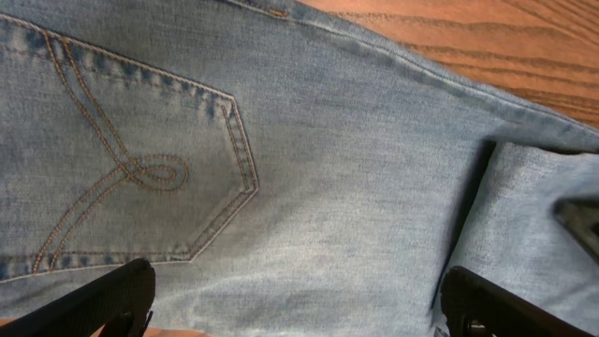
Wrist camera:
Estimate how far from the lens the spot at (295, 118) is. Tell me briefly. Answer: 192 mm or so.
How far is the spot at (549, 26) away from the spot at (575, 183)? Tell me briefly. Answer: Roughly 119 mm.
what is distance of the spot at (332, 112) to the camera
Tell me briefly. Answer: It's roughly 195 mm from the lens.
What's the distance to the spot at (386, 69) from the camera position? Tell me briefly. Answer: 191 mm.
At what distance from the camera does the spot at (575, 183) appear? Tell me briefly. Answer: Somewhere near 232 mm.
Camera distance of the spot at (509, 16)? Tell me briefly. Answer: That's 194 mm.
